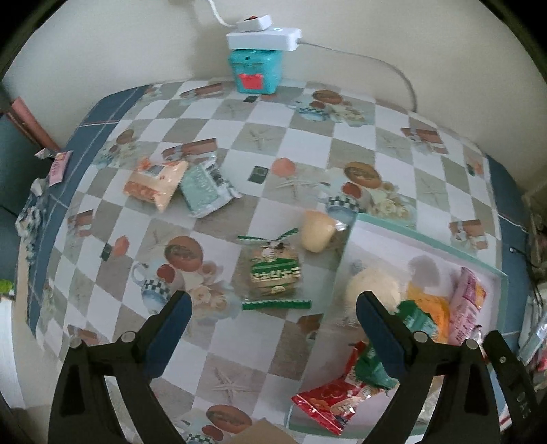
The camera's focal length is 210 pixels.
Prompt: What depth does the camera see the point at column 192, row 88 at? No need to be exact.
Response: Close to 13in.

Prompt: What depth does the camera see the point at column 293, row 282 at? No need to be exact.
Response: Close to 8in.

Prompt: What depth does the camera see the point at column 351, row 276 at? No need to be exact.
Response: Close to 8in.

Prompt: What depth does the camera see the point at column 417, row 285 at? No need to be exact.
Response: Close to 8in.

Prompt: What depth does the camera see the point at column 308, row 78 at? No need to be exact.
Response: Close to 13in.

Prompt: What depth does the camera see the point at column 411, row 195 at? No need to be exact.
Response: Close to 9in.

